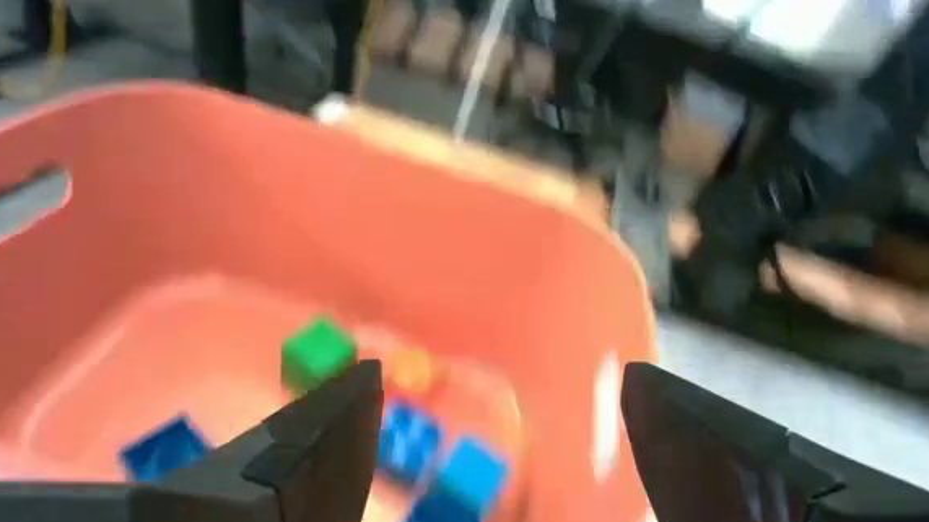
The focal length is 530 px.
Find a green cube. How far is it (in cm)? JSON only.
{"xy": [318, 352], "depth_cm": 26.9}
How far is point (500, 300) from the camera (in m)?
0.29
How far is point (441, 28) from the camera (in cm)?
289.3
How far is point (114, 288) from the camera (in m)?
0.28
